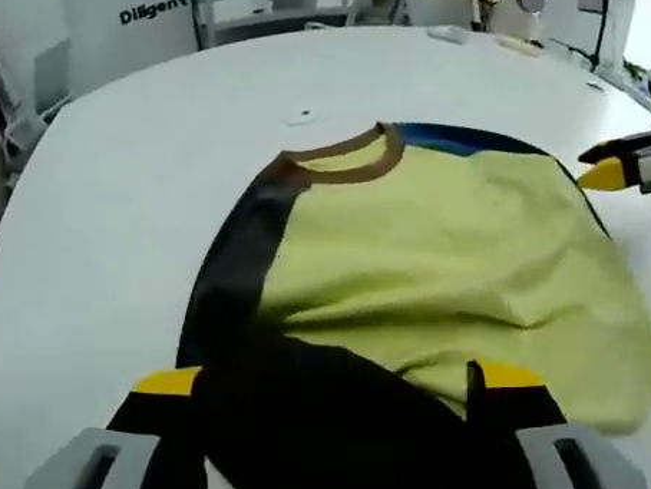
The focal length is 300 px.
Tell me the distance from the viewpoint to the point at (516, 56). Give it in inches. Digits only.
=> 22.1
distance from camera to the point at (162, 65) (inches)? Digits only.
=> 22.2
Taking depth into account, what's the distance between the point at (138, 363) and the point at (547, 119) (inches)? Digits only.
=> 20.8
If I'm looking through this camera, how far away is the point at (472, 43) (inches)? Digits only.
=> 23.5
